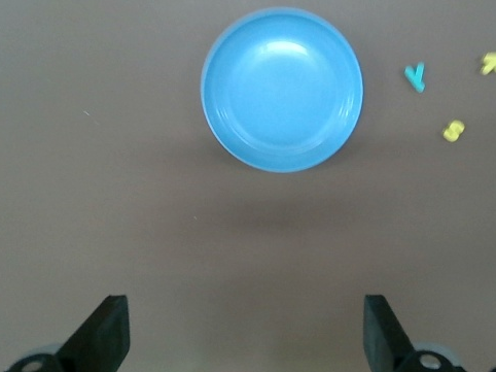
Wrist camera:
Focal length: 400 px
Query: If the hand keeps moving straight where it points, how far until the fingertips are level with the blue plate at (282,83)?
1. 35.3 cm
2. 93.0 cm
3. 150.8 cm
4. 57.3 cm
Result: 1
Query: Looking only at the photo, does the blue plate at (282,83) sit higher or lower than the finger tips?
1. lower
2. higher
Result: 2
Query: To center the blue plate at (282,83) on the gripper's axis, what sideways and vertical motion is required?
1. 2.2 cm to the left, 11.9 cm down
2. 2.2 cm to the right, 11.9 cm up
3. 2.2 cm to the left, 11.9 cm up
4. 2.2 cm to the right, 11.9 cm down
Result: 2
